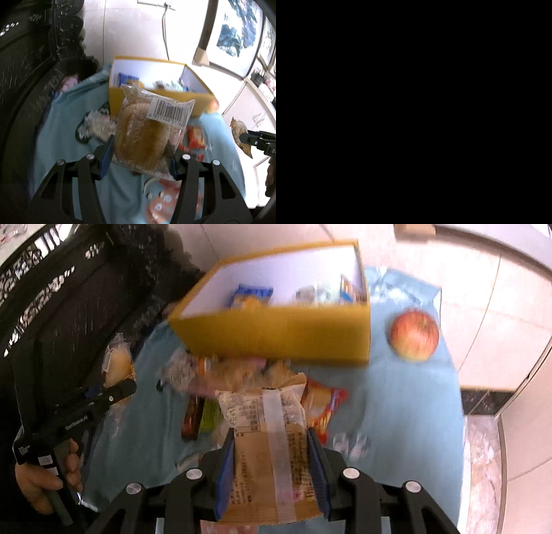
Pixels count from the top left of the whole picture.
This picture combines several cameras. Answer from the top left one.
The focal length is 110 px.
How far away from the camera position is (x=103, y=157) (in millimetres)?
73

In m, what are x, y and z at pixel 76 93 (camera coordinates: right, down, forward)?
(-0.231, -0.061, 0.348)

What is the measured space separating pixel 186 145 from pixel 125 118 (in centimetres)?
25.9

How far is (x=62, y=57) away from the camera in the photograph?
0.319 m

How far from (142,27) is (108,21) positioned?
150 millimetres

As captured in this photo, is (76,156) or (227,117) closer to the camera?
(76,156)

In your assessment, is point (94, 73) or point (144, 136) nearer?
point (144, 136)

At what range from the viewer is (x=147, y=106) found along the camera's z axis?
91 mm

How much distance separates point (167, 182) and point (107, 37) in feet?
1.827

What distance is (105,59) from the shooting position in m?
0.449

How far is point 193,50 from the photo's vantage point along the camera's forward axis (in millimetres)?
442

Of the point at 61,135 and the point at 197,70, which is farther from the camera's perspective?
the point at 197,70

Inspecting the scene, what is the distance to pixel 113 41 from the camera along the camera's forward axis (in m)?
0.388

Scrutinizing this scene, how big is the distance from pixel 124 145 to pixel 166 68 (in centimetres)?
42.8

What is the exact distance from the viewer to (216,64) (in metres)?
0.470

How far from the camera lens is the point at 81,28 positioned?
0.262m

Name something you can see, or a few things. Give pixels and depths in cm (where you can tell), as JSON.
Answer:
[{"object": "orange packet", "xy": [195, 136], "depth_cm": 27.9}, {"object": "yellow box", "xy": [170, 96]}, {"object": "clear-wrapped bread packet", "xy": [146, 133]}]

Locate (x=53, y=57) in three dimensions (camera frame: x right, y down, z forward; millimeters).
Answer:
(-349, -215, 296)
